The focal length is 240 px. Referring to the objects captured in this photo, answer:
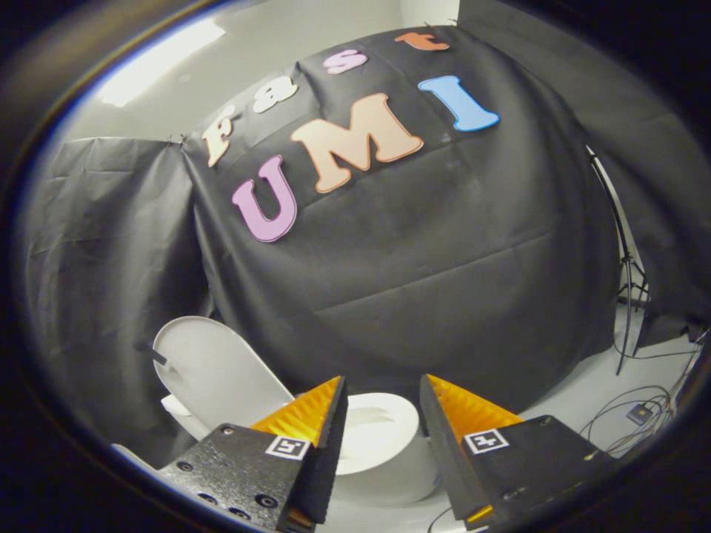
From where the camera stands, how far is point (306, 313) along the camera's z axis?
29.74 inches

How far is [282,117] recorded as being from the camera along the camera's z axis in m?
0.722

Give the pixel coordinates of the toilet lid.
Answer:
(212,370)

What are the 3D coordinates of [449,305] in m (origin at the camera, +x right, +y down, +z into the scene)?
(0.250, 0.120, 0.596)

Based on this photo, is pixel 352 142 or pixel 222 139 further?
pixel 222 139

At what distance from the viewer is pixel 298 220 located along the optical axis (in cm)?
73.2

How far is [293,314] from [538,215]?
83.0 centimetres

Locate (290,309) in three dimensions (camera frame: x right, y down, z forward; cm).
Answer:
(-22.3, 16.6, 78.1)

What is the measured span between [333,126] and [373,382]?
98.1cm

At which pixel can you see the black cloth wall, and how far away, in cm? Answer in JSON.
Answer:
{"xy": [424, 266], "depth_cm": 61.1}

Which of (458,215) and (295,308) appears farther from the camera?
(295,308)

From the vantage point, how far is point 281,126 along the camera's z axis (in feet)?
2.380

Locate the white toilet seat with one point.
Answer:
[379,437]

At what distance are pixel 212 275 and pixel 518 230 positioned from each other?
108.3cm

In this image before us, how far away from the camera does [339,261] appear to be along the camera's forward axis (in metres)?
0.695

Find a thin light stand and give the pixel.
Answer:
[628,298]

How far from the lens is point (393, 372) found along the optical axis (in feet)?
2.209

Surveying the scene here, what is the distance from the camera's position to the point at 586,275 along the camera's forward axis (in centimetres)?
44.4

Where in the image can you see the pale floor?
(594,385)

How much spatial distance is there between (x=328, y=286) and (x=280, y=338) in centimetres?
32.3

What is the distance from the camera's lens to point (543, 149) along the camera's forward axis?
0.432 metres
